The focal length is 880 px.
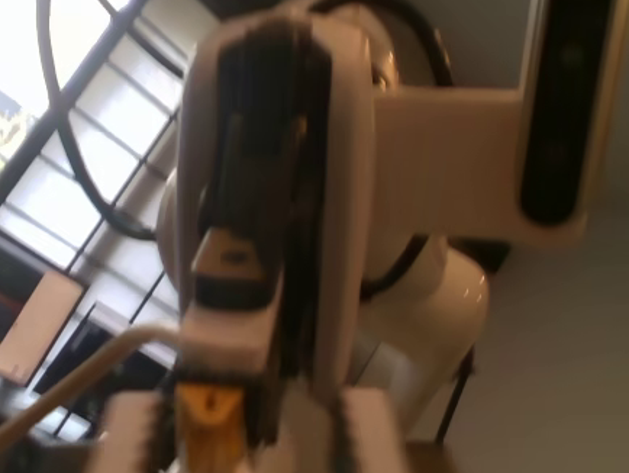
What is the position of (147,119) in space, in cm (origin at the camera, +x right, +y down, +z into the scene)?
(-53.6, -37.4, 279.8)

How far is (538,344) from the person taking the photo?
125.34 inches

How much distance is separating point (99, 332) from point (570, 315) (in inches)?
68.09

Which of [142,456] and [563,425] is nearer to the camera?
[142,456]

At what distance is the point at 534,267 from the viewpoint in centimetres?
344.1

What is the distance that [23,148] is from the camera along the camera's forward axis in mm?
2526

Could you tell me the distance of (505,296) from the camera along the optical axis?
344.2 cm

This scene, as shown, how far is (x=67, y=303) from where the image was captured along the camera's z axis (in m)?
1.99

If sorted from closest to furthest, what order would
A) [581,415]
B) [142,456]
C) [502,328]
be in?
1. [142,456]
2. [581,415]
3. [502,328]

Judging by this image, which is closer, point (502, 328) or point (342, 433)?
point (342, 433)

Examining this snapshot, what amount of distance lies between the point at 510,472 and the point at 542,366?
1.293 feet

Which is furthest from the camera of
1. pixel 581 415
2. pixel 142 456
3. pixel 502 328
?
pixel 502 328

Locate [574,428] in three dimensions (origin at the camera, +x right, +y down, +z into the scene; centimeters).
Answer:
(81.8, 60.4, 287.7)

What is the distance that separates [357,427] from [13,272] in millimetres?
1913

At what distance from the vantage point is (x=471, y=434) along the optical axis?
3.13 metres

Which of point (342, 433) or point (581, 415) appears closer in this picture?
point (342, 433)

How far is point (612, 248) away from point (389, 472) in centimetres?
330.6

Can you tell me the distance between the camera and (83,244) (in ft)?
8.68

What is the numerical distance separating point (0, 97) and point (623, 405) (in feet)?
6.91

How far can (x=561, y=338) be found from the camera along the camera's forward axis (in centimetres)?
313.4

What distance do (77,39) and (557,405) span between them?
192.1cm

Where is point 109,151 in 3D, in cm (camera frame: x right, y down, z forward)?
(-64.4, -26.6, 274.1)

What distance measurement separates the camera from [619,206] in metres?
3.31
